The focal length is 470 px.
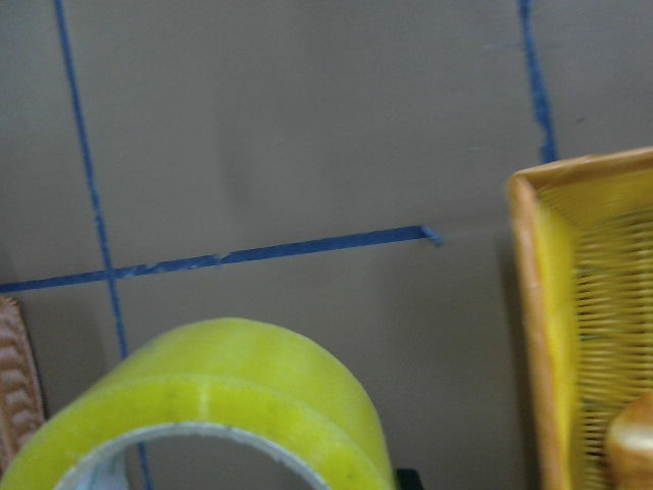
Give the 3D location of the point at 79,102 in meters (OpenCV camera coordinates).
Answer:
(-0.242, -0.137, 0.458)

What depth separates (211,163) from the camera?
40.9cm

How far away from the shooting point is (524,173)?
25.3 cm

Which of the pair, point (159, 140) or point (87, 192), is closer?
point (159, 140)

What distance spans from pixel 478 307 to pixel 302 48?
23.9 cm

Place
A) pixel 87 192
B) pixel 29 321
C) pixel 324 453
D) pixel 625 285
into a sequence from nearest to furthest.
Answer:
pixel 324 453 < pixel 625 285 < pixel 87 192 < pixel 29 321

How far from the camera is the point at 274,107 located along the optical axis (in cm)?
38.4

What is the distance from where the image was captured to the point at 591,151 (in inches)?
11.98

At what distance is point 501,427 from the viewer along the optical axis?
0.339 metres

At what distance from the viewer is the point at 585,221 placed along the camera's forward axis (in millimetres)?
290

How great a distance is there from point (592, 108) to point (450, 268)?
0.455 ft

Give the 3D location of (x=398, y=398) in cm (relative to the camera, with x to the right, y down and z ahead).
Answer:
(5.5, 12.0, 36.6)

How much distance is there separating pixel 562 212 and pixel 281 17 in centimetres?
25.7

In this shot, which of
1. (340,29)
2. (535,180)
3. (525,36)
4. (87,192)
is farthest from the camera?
(87,192)

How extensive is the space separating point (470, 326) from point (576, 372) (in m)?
0.072

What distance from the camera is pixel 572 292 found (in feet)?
0.987

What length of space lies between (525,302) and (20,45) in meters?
0.532

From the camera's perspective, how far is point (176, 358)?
107 millimetres

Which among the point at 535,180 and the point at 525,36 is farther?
the point at 525,36

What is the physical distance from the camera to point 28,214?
0.497m

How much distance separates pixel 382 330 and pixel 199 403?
0.280 meters

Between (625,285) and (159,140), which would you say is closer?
(625,285)

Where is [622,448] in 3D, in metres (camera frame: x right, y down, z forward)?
(0.172, 0.120, 0.273)
